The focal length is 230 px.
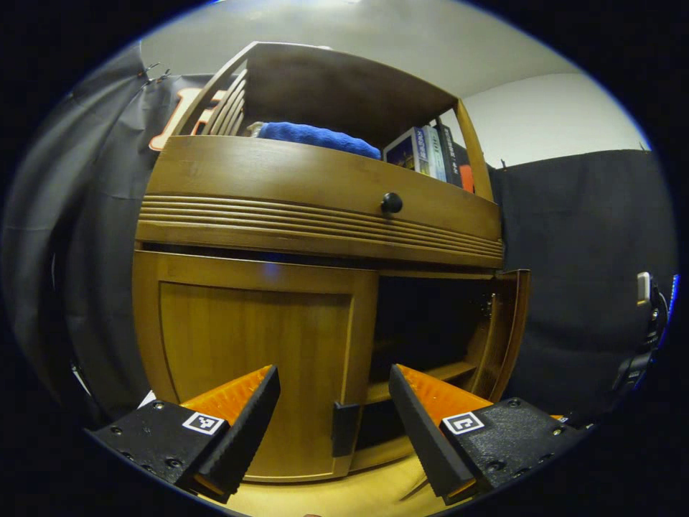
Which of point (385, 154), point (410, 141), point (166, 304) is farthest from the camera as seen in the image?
point (385, 154)

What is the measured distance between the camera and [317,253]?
0.22 metres

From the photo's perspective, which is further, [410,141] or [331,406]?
[410,141]

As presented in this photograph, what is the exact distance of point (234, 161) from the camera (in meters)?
0.20

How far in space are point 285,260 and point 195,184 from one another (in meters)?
0.13

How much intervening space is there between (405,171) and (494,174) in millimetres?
1112

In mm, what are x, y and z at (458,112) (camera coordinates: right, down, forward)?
(323, -463, 458)

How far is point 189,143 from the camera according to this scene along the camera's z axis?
0.18 metres

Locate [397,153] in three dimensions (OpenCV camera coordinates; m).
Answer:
(0.149, -0.328, 0.559)

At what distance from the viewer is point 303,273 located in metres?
0.22

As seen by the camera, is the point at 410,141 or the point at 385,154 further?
the point at 385,154

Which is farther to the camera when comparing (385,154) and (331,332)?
(385,154)

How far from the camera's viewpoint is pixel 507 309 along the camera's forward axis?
0.31 metres

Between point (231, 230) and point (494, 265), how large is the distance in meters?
0.38

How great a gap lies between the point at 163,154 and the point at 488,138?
1.83m

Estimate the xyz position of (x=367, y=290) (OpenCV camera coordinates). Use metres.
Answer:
(0.025, 0.039, 0.246)

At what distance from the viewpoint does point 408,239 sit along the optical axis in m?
0.27

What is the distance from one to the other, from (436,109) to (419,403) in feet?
2.49

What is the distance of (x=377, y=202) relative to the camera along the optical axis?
25.8 centimetres

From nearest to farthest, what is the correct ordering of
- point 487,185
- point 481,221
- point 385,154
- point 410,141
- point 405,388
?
point 405,388 → point 481,221 → point 487,185 → point 410,141 → point 385,154

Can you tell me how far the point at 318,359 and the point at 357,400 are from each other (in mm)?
94

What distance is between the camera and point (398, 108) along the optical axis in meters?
0.53

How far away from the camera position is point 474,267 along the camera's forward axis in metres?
0.32
